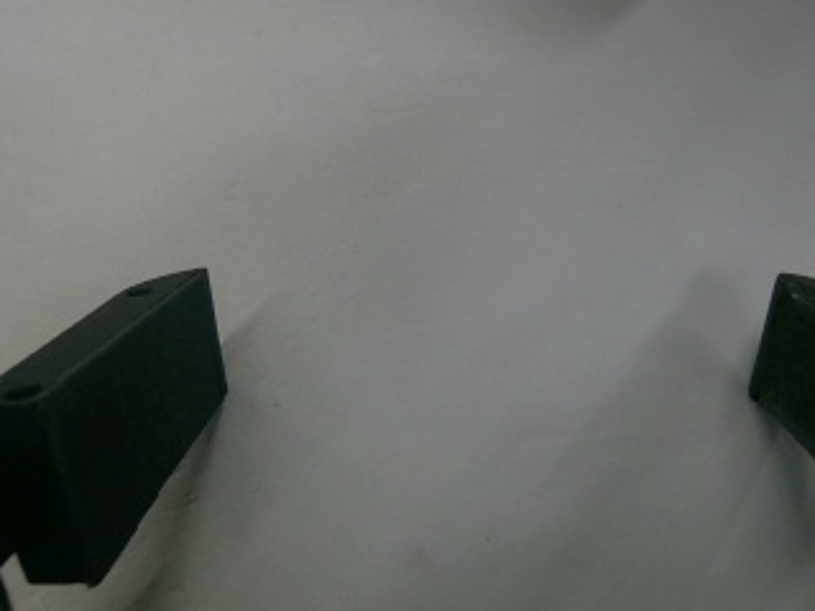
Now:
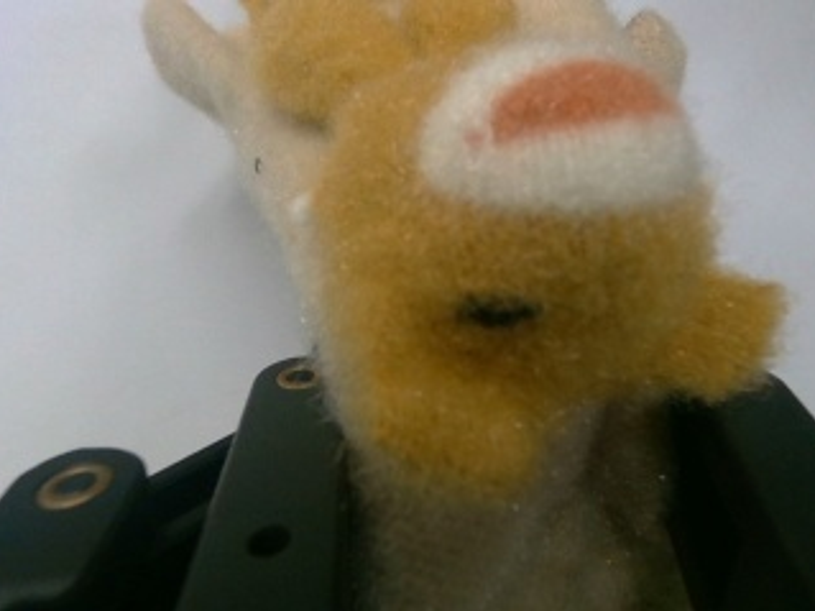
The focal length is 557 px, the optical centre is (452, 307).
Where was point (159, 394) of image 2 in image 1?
out of view
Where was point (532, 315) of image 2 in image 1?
out of view
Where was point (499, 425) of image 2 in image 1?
out of view
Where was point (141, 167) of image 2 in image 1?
out of view
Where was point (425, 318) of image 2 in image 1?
out of view
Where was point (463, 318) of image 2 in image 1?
out of view
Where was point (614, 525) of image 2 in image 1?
out of view
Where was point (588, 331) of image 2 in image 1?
out of view
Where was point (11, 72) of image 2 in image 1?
out of view
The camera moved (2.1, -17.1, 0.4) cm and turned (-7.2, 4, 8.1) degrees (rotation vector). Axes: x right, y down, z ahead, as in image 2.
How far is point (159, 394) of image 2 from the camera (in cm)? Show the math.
In image 1: out of view, so can't triangulate
Depth by eye ≈ 13.8 cm
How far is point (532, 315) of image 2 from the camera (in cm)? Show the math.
In image 1: out of view, so can't triangulate
Depth by eye ≈ 5.7 cm
